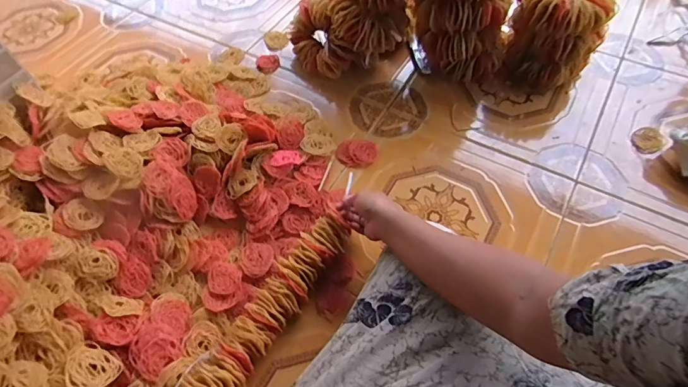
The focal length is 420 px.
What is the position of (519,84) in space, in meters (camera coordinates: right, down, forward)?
(0.392, -0.244, 0.928)

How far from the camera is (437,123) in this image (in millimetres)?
867

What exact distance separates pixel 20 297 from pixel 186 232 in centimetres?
25.7

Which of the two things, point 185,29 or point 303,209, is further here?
point 185,29

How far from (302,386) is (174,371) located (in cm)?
20.6

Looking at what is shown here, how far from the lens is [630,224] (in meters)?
0.711

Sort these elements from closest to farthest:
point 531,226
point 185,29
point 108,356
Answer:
point 108,356
point 531,226
point 185,29

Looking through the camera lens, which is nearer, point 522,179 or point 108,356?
point 108,356

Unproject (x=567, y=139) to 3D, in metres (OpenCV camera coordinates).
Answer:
(0.450, -0.108, 0.835)

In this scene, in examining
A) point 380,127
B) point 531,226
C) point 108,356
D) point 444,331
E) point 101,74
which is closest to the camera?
point 444,331

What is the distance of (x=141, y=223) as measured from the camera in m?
0.712

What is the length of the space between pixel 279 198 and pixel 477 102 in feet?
1.639

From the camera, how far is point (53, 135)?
0.717 metres

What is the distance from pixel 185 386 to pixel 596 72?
102.9 centimetres

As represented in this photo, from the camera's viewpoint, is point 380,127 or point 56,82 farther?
point 56,82

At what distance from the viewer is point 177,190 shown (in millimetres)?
724

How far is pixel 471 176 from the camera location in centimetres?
79.6

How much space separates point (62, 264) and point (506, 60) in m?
0.973

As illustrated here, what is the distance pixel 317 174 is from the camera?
0.803 meters

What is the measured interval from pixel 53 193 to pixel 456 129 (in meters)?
0.741

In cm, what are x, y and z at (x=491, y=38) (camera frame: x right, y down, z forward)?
(30.4, -32.1, 85.7)

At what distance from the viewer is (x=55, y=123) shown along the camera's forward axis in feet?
2.354

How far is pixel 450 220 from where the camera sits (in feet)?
2.454
